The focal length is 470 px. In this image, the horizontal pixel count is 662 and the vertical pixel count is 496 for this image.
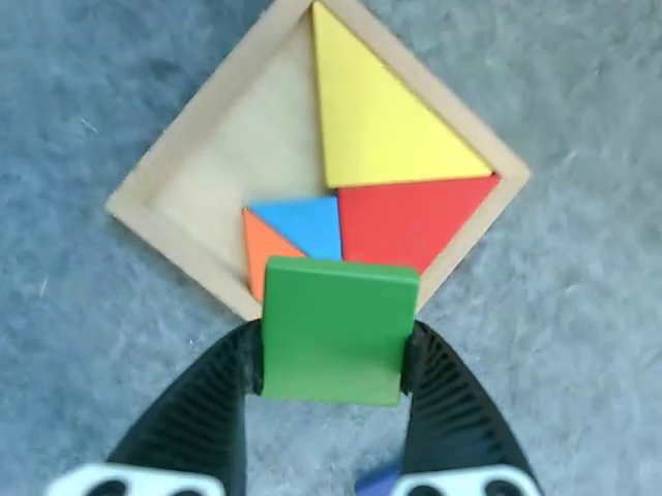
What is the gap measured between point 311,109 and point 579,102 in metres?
0.116

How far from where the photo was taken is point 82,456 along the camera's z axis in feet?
0.609

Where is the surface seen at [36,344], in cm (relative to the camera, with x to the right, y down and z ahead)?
(-11.7, 3.7, 17.9)

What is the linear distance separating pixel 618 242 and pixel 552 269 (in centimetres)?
3.3

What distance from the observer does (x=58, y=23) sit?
0.557 ft

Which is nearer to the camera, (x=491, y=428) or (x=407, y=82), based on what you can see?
(x=491, y=428)

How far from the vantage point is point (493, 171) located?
0.190 metres

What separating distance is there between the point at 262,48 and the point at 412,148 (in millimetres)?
68

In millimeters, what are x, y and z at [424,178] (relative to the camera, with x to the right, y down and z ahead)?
(33, -28, 186)

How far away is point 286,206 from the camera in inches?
7.04

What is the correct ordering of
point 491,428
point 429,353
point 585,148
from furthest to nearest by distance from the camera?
point 585,148, point 429,353, point 491,428

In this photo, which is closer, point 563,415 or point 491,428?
point 491,428

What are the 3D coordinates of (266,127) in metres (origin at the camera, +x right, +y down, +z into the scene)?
(-0.030, -0.047, 0.182)

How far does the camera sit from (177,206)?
0.593ft

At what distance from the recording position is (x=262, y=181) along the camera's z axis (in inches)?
7.25

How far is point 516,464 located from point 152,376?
0.497ft

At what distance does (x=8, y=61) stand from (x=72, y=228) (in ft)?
0.211

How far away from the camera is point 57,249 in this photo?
177 millimetres

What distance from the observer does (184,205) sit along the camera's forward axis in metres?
0.181

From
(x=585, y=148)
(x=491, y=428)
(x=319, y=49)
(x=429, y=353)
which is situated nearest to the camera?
(x=491, y=428)

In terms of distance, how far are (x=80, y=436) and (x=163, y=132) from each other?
12.4 cm

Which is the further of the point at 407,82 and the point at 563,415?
the point at 563,415

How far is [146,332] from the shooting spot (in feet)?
0.606
